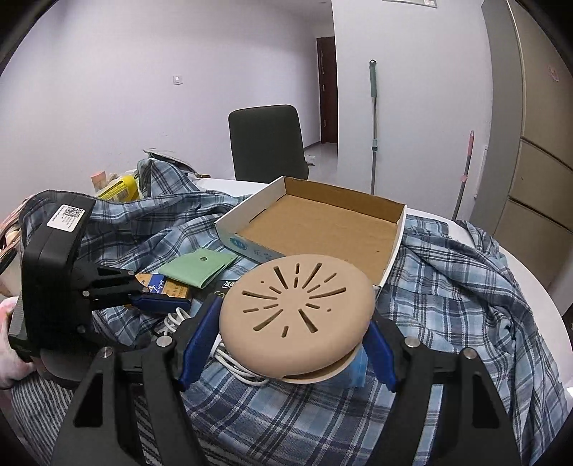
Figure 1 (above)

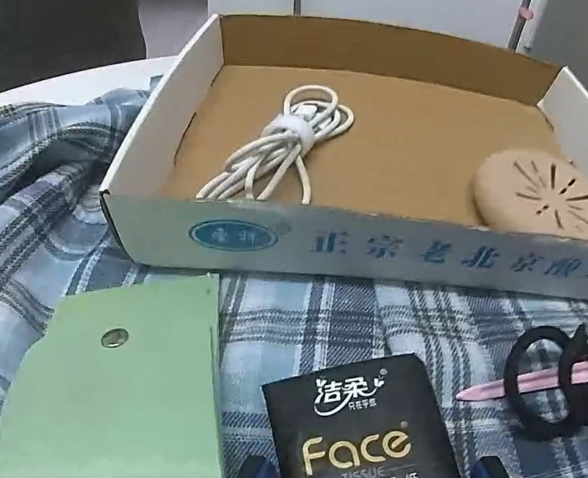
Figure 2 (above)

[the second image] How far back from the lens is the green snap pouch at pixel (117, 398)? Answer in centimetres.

Depth: 11.7 cm.

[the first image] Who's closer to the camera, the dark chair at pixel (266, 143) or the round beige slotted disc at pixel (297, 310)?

The round beige slotted disc, I think.

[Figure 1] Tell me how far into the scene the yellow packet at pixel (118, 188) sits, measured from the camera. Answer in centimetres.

Around 32.0 cm.

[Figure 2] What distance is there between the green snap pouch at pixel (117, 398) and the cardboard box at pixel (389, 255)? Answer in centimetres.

It's about 10.5 cm.

